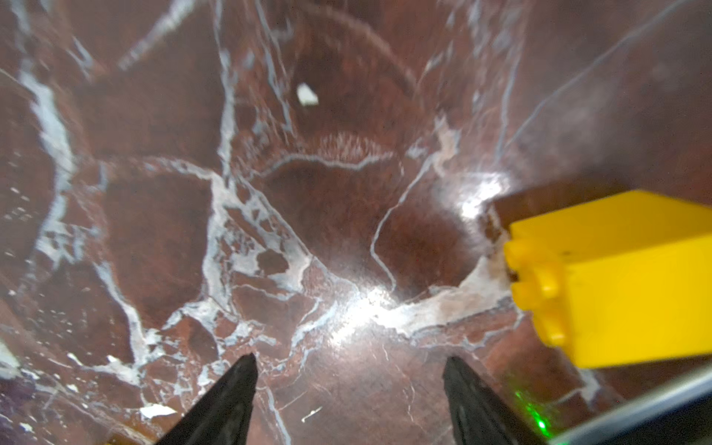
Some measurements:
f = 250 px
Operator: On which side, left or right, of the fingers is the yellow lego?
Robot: right
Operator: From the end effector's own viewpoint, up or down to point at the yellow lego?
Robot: up
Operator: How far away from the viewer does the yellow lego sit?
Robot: 61 mm
